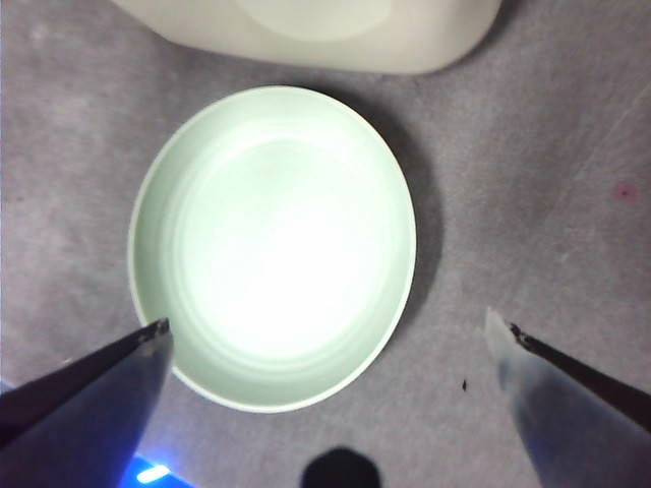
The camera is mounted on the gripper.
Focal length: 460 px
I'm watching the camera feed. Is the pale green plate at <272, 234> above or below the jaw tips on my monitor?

above

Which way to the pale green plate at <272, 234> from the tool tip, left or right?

left

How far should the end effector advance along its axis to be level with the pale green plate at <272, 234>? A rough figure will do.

17 cm

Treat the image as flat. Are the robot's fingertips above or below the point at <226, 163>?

below

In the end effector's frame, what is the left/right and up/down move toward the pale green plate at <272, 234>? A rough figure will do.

left 4 cm, down 3 cm

